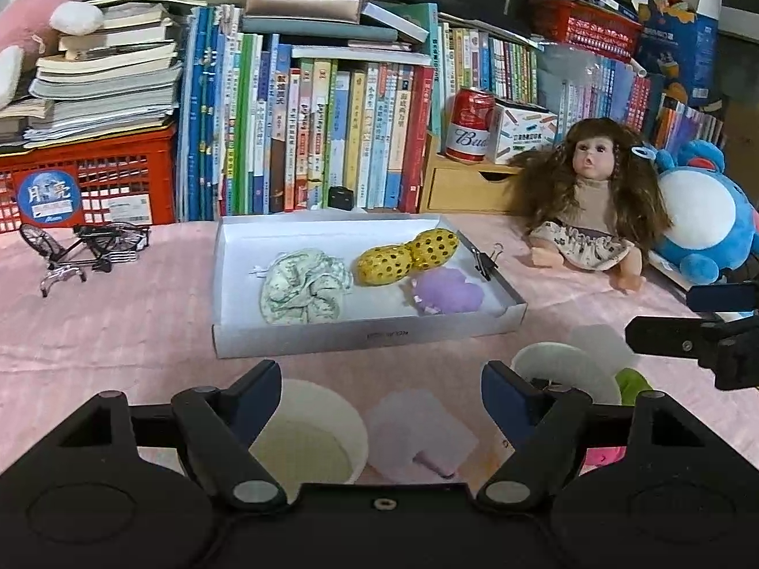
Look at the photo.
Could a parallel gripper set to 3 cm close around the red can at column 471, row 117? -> nope
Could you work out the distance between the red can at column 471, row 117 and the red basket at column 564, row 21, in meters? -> 0.297 m
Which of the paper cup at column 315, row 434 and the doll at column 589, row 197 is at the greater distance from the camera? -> the doll
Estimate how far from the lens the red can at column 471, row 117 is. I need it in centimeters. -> 61.5 cm
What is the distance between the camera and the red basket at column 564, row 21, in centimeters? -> 64.4 cm
